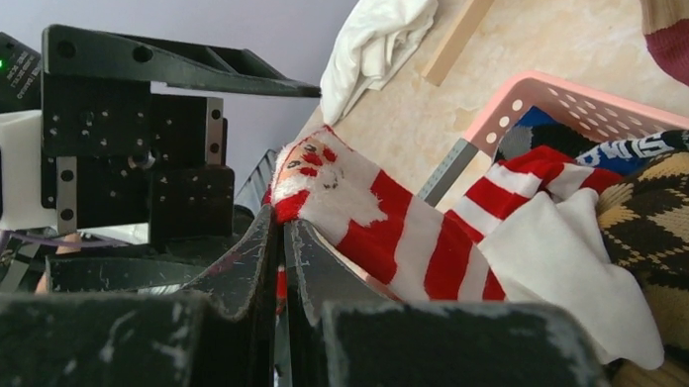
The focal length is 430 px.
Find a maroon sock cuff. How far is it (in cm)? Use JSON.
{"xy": [681, 45], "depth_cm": 24.3}
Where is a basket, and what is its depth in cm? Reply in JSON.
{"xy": [608, 117], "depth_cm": 26.1}
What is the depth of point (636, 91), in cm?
31.5
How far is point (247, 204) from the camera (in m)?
0.825
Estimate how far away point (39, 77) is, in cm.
25.2
